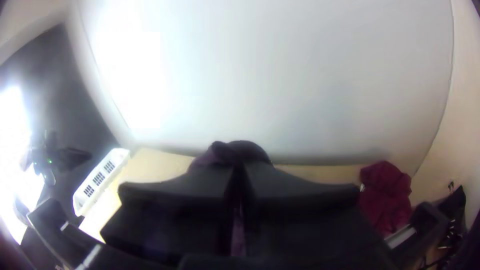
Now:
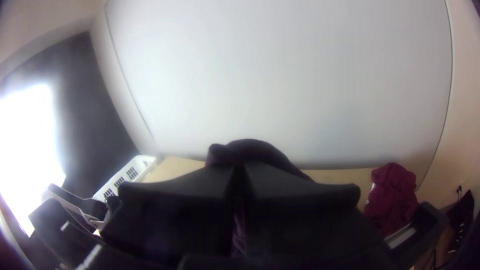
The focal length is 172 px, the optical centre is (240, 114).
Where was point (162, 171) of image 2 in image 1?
[137, 164]
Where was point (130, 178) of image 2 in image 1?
[108, 173]
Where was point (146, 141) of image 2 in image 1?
[124, 134]
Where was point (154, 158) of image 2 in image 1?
[128, 151]
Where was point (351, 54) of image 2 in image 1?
[338, 34]
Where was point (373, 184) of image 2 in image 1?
[362, 186]
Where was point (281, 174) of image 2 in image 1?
on the gripper
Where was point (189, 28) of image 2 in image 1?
[154, 11]
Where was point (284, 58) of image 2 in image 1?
[257, 38]
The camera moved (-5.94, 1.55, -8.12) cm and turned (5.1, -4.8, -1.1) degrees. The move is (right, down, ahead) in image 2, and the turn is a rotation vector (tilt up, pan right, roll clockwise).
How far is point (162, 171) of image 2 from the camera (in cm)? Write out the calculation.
In image 1: (137, 164)
Lens distortion: too large to triangulate
Estimated depth ≈ 86.6 cm
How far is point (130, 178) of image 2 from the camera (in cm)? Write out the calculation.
In image 1: (108, 173)
Lens distortion: too large to triangulate
Estimated depth ≈ 107.5 cm
